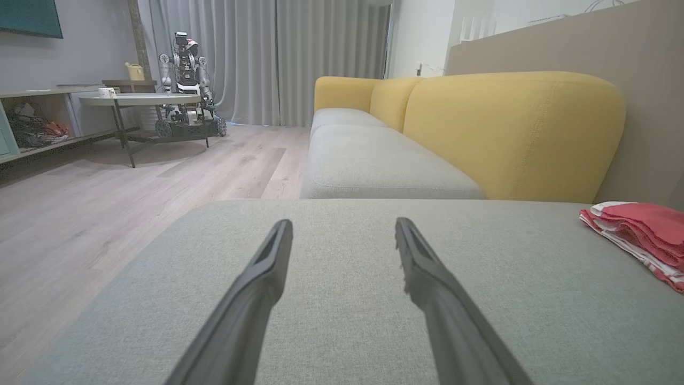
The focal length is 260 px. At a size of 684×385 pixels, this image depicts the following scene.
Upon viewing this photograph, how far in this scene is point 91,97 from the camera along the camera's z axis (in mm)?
1717

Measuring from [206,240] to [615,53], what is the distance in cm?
120.4

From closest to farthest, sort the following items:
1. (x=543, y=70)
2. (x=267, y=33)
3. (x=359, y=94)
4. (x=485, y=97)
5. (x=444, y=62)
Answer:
(x=485, y=97) → (x=543, y=70) → (x=444, y=62) → (x=359, y=94) → (x=267, y=33)

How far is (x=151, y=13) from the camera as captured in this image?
3.15 meters

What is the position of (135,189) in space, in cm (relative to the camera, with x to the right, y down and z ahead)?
(-119.7, -8.6, 148.1)

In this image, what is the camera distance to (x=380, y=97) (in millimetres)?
2374

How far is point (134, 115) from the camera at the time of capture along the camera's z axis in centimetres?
284.5

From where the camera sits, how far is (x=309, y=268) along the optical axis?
34.1cm

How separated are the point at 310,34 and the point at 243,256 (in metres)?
3.86

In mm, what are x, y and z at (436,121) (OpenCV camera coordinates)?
(458, -399, 1253)

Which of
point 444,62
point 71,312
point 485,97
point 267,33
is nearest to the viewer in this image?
point 71,312

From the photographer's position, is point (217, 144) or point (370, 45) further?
point (370, 45)

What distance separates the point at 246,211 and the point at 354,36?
148.21 inches

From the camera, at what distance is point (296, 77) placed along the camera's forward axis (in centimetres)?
362.7

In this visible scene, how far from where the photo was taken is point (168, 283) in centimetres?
31.7

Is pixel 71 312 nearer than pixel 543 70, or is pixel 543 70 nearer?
pixel 71 312

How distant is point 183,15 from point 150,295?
14.043 feet

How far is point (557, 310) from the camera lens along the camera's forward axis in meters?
0.29

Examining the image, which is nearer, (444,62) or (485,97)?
(485,97)

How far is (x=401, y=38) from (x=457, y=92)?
2266 mm

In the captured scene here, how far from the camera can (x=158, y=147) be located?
2.32 m

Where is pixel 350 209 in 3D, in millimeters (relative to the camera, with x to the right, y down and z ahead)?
(17, 11, 507)

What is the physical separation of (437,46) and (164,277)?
2301mm
